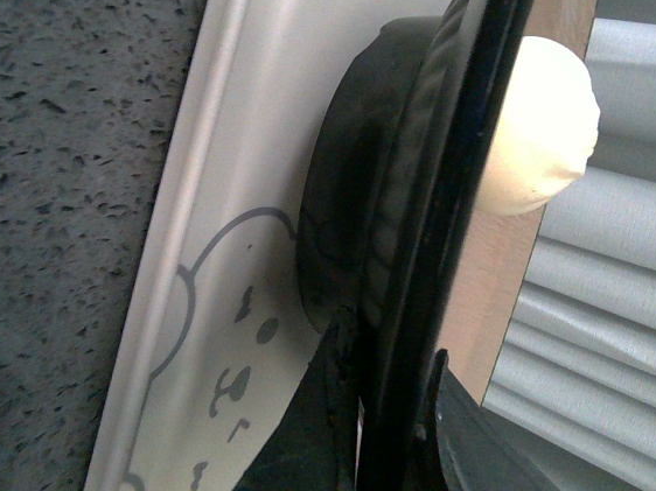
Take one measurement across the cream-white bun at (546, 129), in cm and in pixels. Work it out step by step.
Real span ≈ 4.5 cm
Opposite edges: (524, 211), (569, 50)
Span in pixels = sqrt((569 - 524)^2 + (211 - 50)^2) = 167 px
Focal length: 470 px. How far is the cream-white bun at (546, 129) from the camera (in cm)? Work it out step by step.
Depth = focal length * real span / span in pixels = 470 * 4.5 / 167 = 12.7 cm
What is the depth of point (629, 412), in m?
0.323
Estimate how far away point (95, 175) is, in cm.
7.6
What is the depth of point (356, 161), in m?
0.102
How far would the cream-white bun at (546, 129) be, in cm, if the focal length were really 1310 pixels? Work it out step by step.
Depth = focal length * real span / span in pixels = 1310 * 4.5 / 167 = 35.3 cm
